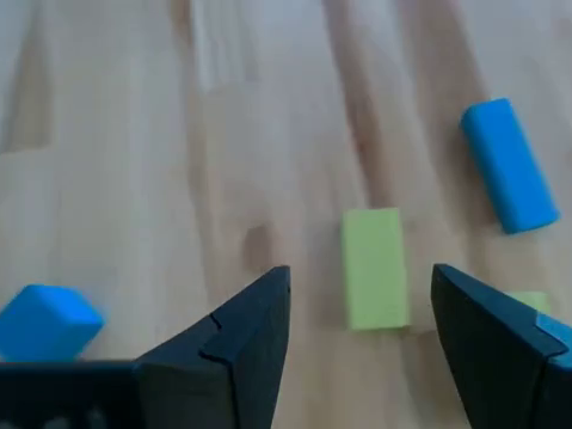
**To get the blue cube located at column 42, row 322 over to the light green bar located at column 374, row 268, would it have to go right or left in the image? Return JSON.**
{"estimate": "right"}

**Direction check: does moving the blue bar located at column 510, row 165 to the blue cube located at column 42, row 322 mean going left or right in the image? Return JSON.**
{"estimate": "left"}

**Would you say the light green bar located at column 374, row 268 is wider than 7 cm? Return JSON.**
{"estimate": false}

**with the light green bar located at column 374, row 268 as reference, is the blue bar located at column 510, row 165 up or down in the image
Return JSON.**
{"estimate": "up"}

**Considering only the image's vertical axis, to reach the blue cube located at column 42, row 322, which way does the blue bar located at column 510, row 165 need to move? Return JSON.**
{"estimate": "down"}

